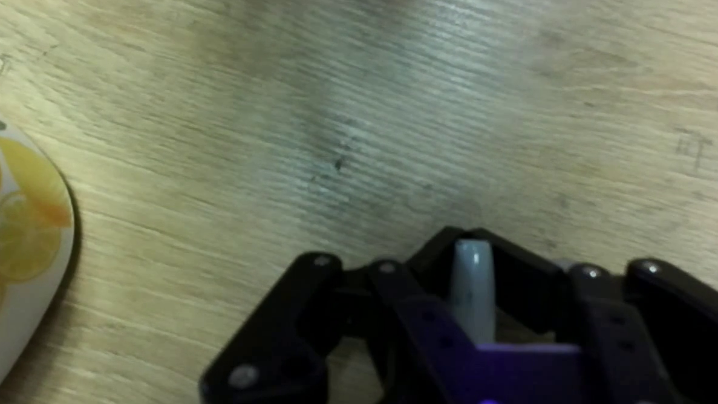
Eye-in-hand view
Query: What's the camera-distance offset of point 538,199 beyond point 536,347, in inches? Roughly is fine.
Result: 3 inches
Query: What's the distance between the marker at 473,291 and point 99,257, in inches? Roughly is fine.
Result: 5 inches
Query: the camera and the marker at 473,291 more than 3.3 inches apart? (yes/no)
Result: Yes
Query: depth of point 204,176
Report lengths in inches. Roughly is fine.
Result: 7 inches
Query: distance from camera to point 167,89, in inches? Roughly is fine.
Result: 7 inches
